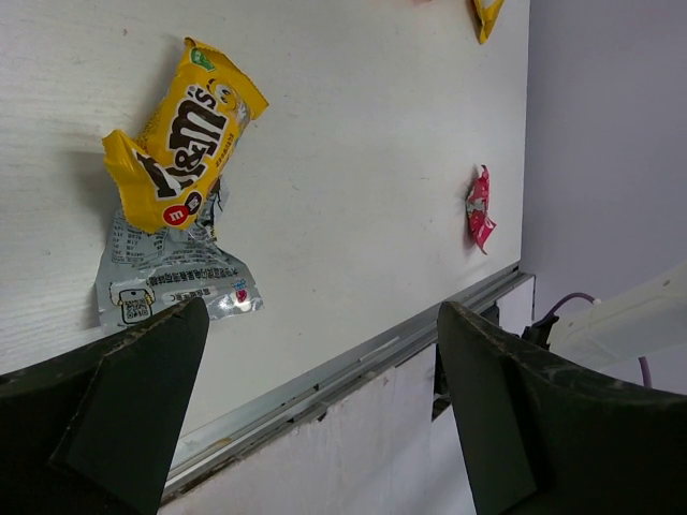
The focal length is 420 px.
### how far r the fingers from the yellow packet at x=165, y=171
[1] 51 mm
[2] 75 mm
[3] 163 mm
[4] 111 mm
[4]

